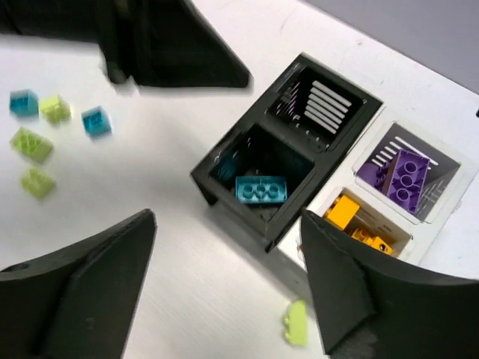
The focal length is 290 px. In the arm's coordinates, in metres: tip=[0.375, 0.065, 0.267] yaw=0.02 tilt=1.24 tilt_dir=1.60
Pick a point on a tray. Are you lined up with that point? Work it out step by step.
Tray: pixel (329, 196)
Going straight down, the gripper lands at: (240, 262)
Gap right in the picture ≈ 0.087 m
Gap up in the picture ≈ 0.049 m
Picture right, in the arm's axes = (cos(yaw), sin(yaw)) = (cos(0.02), sin(0.02)) = (1.000, 0.020)
Picture up, in the arm's axes = (-sin(yaw), cos(yaw)) = (-0.020, 1.000)
Move = gap right × picture right + gap up × picture up = 0.087 × (1.000, 0.020) + 0.049 × (-0.020, 1.000) = (0.086, 0.051) m
Target = tip + move = (0.375, 0.065) + (0.086, 0.051) = (0.461, 0.116) m
Distance to move = √(0.086² + 0.051²) = 0.100 m
Lined up (within 0.02 m)? 0.100 ≥ 0.02, so no
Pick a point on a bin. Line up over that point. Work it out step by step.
Bin: pixel (224, 191)
Going straight down, the gripper lands at: (240, 262)
Gap right in the picture ≈ -0.012 m
Gap up in the picture ≈ 0.054 m
Picture right, in the arm's axes = (cos(yaw), sin(yaw)) = (cos(0.02), sin(0.02)) = (1.000, 0.020)
Picture up, in the arm's axes = (-sin(yaw), cos(yaw)) = (-0.020, 1.000)
Move = gap right × picture right + gap up × picture up = -0.012 × (1.000, 0.020) + 0.054 × (-0.020, 1.000) = (-0.013, 0.054) m
Target = tip + move = (0.375, 0.065) + (-0.013, 0.054) = (0.362, 0.119) m
Distance to move = √((-0.013)² + 0.054²) = 0.056 m
Lined up before moving (within 0.02 m)? 0.056 ≥ 0.02, so no
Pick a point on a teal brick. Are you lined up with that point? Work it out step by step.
Teal brick: pixel (262, 189)
Going straight down, the gripper lands at: (240, 262)
Gap right in the picture ≈ 0.029 m
Gap up in the picture ≈ 0.085 m
Picture right, in the arm's axes = (cos(yaw), sin(yaw)) = (cos(0.02), sin(0.02)) = (1.000, 0.020)
Picture up, in the arm's axes = (-sin(yaw), cos(yaw)) = (-0.020, 1.000)
Move = gap right × picture right + gap up × picture up = 0.029 × (1.000, 0.020) + 0.085 × (-0.020, 1.000) = (0.027, 0.086) m
Target = tip + move = (0.375, 0.065) + (0.027, 0.086) = (0.402, 0.151) m
Distance to move = √(0.027² + 0.086²) = 0.090 m
Lined up (within 0.02 m)? 0.090 ≥ 0.02, so no
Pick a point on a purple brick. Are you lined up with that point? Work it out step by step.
Purple brick: pixel (406, 176)
Going straight down, the gripper lands at: (240, 262)
Gap right in the picture ≈ 0.175 m
Gap up in the picture ≈ 0.077 m
Picture right, in the arm's axes = (cos(yaw), sin(yaw)) = (cos(0.02), sin(0.02)) = (1.000, 0.020)
Picture up, in the arm's axes = (-sin(yaw), cos(yaw)) = (-0.020, 1.000)
Move = gap right × picture right + gap up × picture up = 0.175 × (1.000, 0.020) + 0.077 × (-0.020, 1.000) = (0.173, 0.081) m
Target = tip + move = (0.375, 0.065) + (0.173, 0.081) = (0.548, 0.146) m
Distance to move = √(0.173² + 0.081²) = 0.191 m
Lined up (within 0.02 m)? 0.191 ≥ 0.02, so no
